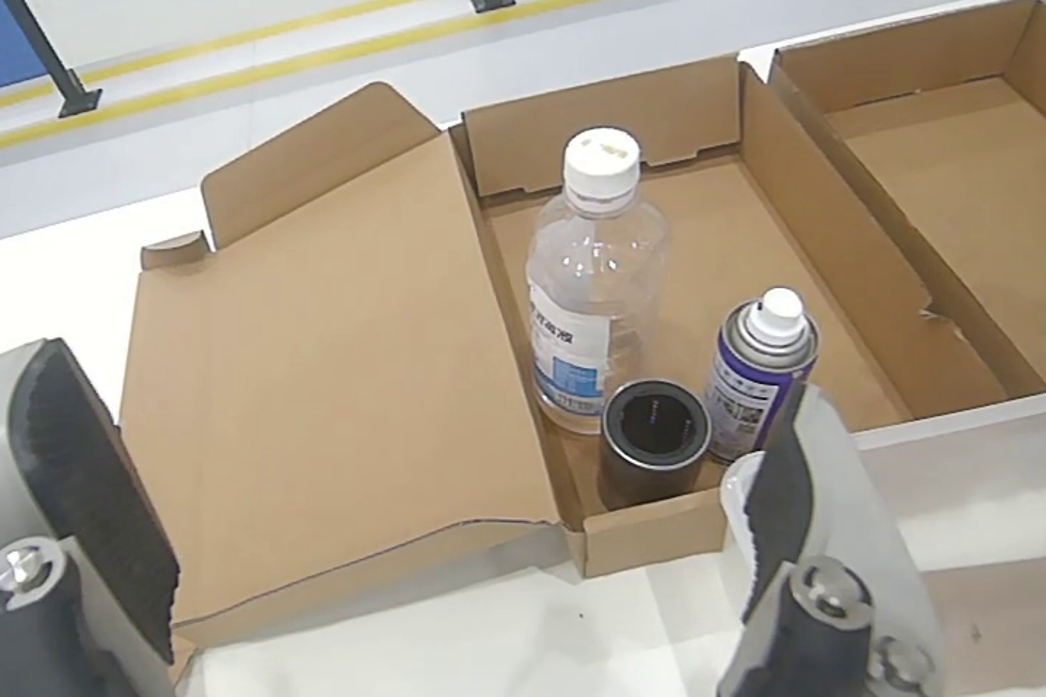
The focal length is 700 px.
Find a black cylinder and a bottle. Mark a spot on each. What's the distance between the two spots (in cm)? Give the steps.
Black cylinder: at (652, 456), depth: about 32.0 cm
Bottle: at (600, 242), depth: about 29.6 cm
Offset across the image: about 9.9 cm
Depth offset = 32.0 - 29.6 = 2.4 cm
Distance = sqrt(offset across the image^2 + depth offset^2) = sqrt(9.9^2 + 2.4^2) = 10.2 cm
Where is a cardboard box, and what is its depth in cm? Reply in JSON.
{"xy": [1026, 146], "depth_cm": 48.7}
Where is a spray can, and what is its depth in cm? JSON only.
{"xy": [768, 338], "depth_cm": 30.8}
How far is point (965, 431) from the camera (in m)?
0.281
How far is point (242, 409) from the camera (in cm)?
44.2
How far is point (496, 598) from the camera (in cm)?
36.4
